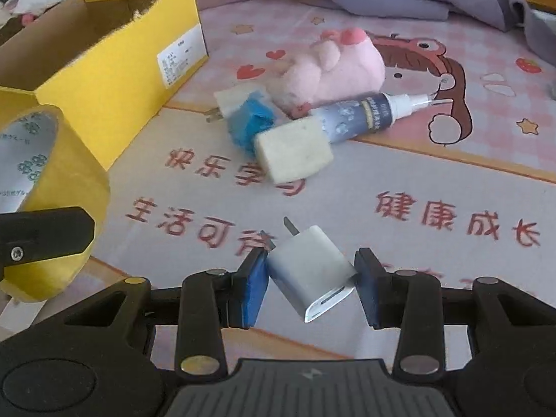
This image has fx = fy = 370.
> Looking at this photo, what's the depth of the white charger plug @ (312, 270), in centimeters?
Close to 12.9cm.
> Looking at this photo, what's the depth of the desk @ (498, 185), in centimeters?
Close to 29.0cm.
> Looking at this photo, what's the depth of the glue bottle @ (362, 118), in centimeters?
Close to 31.9cm.
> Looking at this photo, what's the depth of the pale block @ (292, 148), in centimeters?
Close to 28.6cm.
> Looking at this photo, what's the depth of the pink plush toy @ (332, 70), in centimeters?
Close to 31.9cm.
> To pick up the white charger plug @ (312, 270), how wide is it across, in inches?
That'd be about 1.0in.
